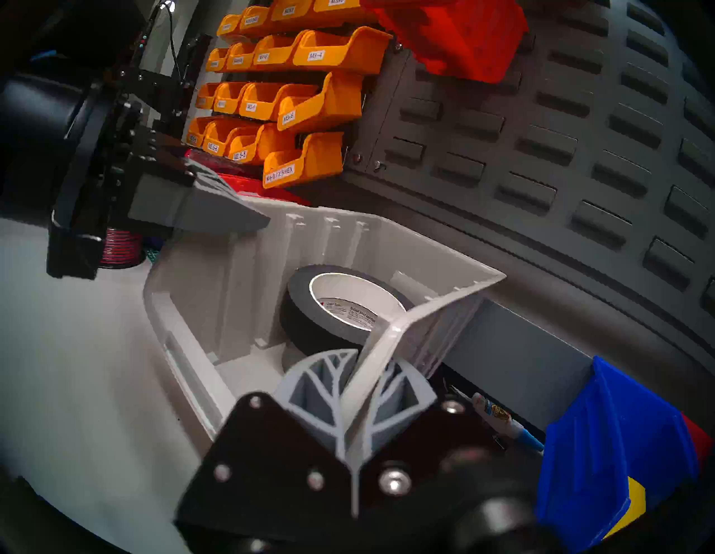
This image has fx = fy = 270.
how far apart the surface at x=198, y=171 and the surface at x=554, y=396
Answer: 32.2 cm.
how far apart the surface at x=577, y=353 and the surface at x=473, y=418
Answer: 20.3 cm.
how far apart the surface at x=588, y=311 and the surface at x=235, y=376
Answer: 31.2 cm.
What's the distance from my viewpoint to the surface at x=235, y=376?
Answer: 20.1 cm.
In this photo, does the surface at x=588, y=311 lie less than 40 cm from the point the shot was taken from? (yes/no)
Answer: Yes.
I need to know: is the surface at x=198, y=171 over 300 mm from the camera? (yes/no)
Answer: No.
